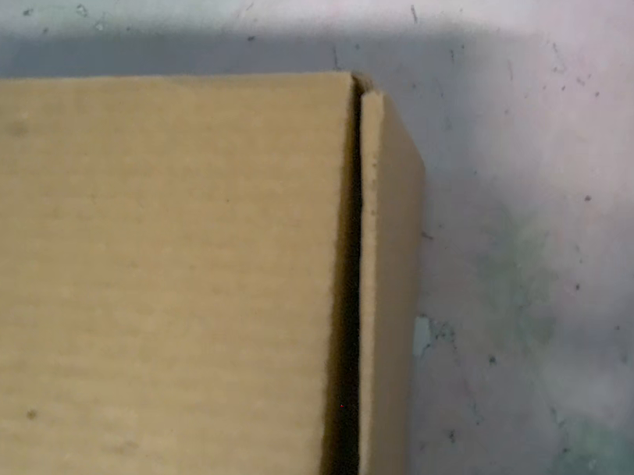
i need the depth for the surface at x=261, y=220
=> 10.6 centimeters
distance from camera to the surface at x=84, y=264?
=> 11.8 centimeters
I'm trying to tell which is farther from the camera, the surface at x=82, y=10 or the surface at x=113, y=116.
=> the surface at x=82, y=10
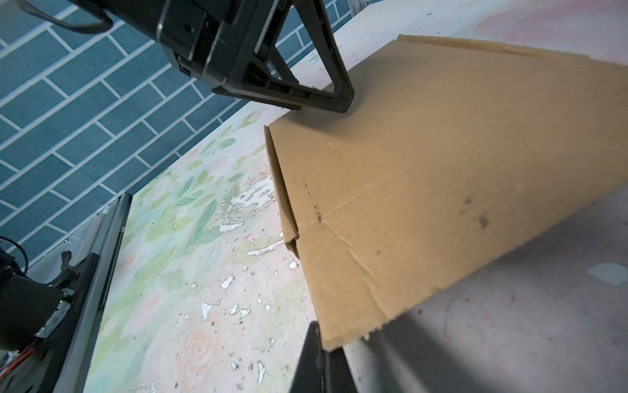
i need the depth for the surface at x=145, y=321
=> 20.5 centimeters
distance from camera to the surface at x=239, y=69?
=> 9.6 centimeters
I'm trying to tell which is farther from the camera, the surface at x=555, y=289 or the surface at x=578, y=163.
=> the surface at x=555, y=289
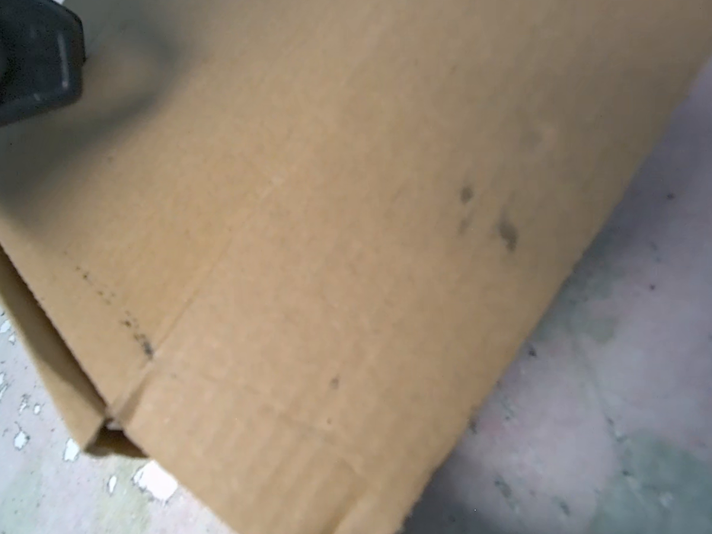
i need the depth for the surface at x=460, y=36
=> 8.3 centimeters
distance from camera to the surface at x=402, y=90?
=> 8.1 centimeters
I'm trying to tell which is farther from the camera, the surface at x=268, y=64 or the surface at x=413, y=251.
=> the surface at x=268, y=64
